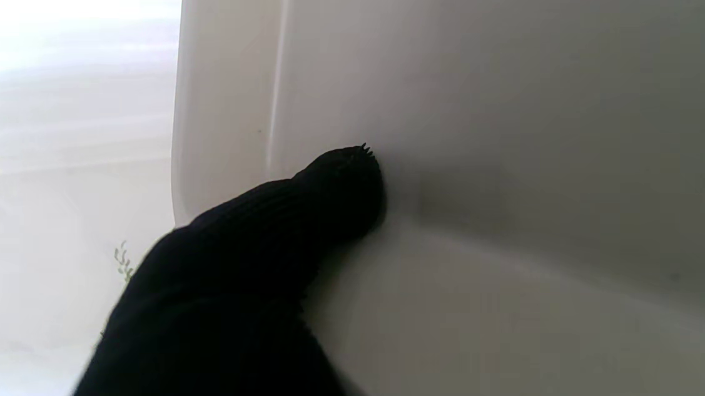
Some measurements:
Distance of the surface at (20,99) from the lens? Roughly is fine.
It's about 23 centimetres away.
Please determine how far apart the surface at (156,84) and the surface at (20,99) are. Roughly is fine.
Just about 9 centimetres.
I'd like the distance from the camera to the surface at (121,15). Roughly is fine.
25 centimetres, roughly.
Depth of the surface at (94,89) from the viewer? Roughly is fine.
Somewhere near 25 centimetres.
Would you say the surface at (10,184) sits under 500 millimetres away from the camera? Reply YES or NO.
YES.
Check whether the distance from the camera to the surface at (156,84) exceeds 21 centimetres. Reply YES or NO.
YES.
